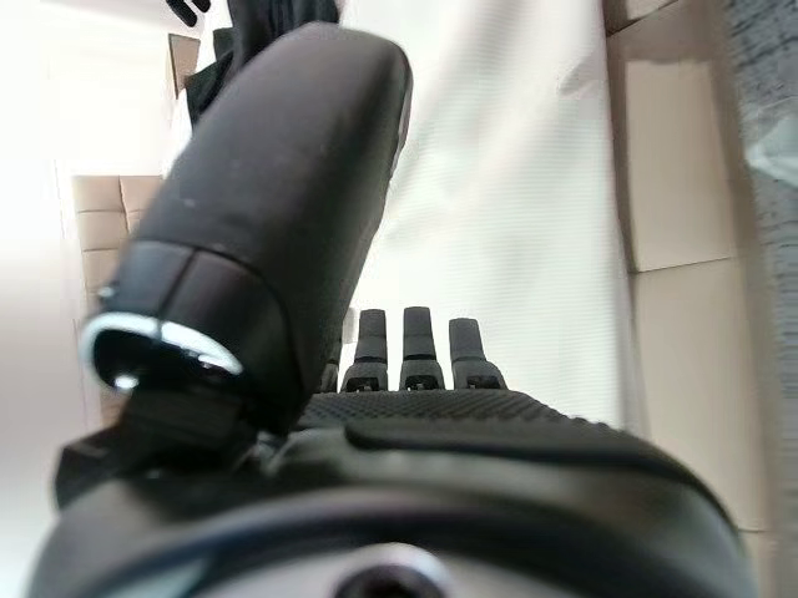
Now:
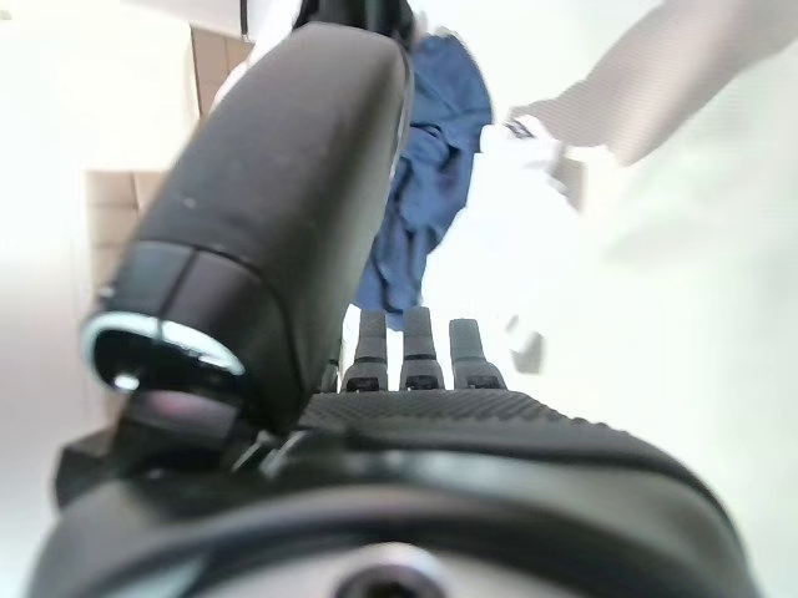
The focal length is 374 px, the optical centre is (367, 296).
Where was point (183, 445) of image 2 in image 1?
on the gripper
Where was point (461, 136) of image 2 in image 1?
hidden
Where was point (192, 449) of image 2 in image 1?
on the gripper
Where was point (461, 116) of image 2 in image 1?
hidden
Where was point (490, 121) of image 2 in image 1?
hidden
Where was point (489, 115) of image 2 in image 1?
hidden
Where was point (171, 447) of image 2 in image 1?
on the gripper
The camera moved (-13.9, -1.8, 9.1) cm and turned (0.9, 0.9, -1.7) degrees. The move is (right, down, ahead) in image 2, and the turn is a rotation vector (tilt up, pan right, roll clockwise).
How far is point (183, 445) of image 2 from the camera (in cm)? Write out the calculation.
Same point in image 1: it moves with the camera, so can't triangulate
Estimated depth ≈ 5.3 cm
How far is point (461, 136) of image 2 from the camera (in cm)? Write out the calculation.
Same point in image 1: hidden, so can't triangulate
Estimated depth ≈ 36.8 cm
